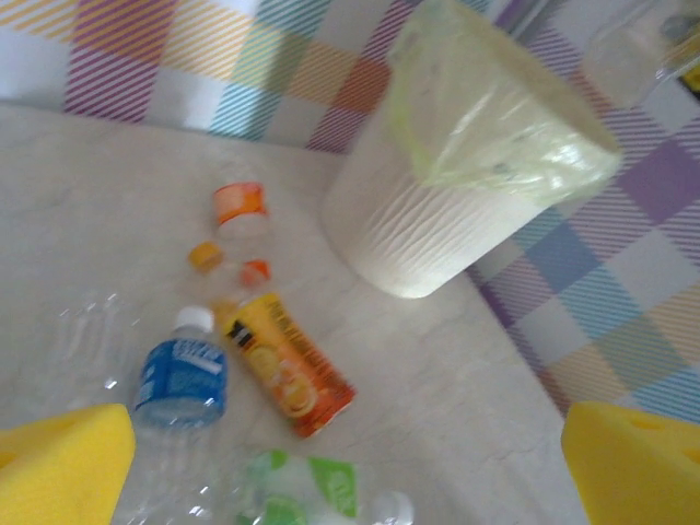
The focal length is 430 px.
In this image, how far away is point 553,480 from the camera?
1.758 feet

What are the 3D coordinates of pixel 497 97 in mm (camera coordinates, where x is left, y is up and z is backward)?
(-136, 147, -379)

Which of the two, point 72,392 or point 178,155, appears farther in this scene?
point 178,155

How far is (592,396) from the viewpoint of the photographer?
67.0 cm

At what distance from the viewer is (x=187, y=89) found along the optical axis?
1.744ft

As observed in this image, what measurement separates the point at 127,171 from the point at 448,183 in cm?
34.7

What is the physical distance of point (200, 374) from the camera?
307mm

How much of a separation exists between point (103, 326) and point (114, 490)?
12.15 inches

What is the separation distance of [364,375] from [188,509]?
0.731 ft

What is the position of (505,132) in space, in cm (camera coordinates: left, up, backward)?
(-14.9, 12.1, -39.4)

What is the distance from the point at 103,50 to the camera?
0.450 m

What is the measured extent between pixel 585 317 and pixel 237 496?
59.6cm

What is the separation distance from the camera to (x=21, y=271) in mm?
346

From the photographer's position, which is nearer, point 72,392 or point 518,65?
point 72,392

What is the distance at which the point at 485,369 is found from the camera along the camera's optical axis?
1.971 ft

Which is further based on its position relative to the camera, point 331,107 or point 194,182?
point 331,107

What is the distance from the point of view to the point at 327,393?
361 mm
